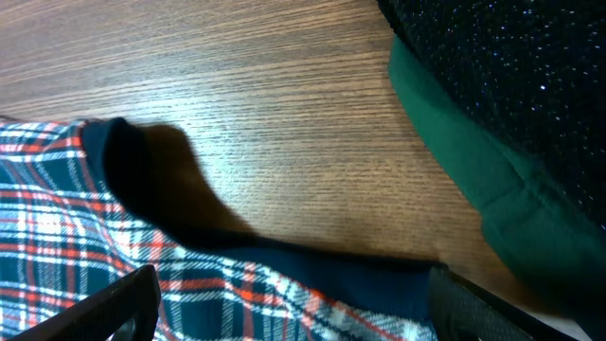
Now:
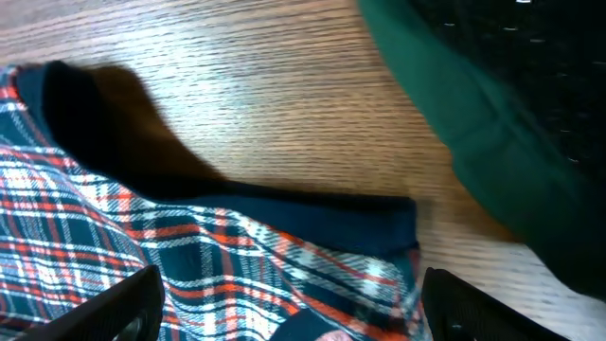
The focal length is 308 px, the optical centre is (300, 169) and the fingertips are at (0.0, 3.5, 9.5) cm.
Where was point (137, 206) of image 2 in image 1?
[167, 255]
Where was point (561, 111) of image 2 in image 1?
[584, 181]
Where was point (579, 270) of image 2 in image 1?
out of view
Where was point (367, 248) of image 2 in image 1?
[402, 310]
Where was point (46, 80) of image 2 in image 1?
[110, 133]
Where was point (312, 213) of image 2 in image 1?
[345, 272]
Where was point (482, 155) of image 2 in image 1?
[511, 221]
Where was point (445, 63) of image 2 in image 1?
[472, 137]
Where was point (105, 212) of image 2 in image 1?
[134, 260]
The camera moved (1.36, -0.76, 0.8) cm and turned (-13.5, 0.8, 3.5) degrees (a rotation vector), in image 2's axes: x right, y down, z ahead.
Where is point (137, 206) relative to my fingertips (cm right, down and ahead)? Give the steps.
In image 1: (167, 255)
Lens distortion: small
Without the rotation = (167, 255) rotated by (13.5, -0.8, -3.5) degrees = (170, 188)
Disparity in x = 170 − 137 = 33 px
Pixels from centre = 170 − 300 = -130 px
Depth = (focal length × move right − pixels from centre × move ahead) ÷ disparity = (308 × 1.36 − (-130) × 0.8) ÷ 33 = (418.88 − (-104)) ÷ 33 = 522.88 ÷ 33 = 15.8 cm
Right of the camera = (x − centre x) × depth ÷ focal length = (137 − 300) × 15.8 ÷ 308 = -8.4 cm
Down from the camera = (y − centre y) × depth ÷ focal length = (206 − 169) × 15.8 ÷ 308 = 1.9 cm
Offset = (right, down, depth) − fingertips = (-8.4, 1.9, 15.8) − (0.0, 3.5, 9.5) = (-8.4, -1.6, 6.3) cm
Between the fingers? no
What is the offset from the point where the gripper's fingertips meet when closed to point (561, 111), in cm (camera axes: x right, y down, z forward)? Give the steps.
In image 1: (584, 181)
Lens distortion: small
Without the rotation = (584, 181) rotated by (13.5, -0.8, -3.5) degrees = (581, 90)
Disparity in y = 90 − 111 = -21 px
Pixels from centre = 90 − 169 = -79 px
Depth = (focal length × move down − pixels from centre × move ahead) ÷ disparity = (308 × (-0.76) − (-79) × 0.8) ÷ (-21) = (-234.08 − (-63.2)) ÷ (-21) = -170.88 ÷ (-21) = 8.1 cm
Right of the camera = (x − centre x) × depth ÷ focal length = (561 − 300) × 8.1 ÷ 308 = 6.9 cm
Down from the camera = (y − centre y) × depth ÷ focal length = (111 − 169) × 8.1 ÷ 308 = -1.5 cm
Offset = (right, down, depth) − fingertips = (6.9, -1.5, 8.1) − (0.0, 3.5, 9.5) = (6.9, -5.0, -1.4) cm
Between the fingers? no
